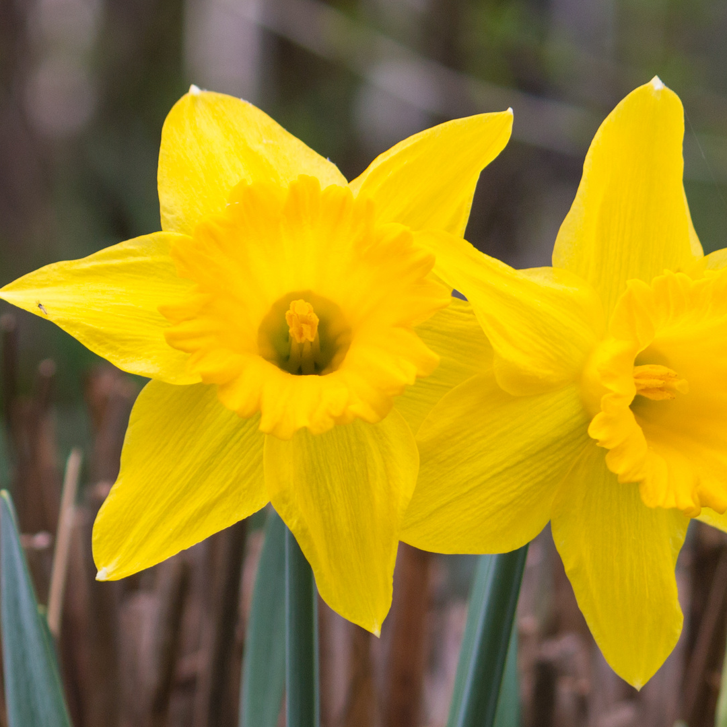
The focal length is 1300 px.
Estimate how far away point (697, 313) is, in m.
0.21
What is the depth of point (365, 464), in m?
0.20
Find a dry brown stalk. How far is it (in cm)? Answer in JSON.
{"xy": [63, 544], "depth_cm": 29.5}
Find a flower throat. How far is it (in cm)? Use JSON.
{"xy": [304, 334], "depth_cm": 22.2}
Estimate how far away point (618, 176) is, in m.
0.21
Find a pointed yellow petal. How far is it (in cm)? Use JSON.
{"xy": [620, 565], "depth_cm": 20.5}
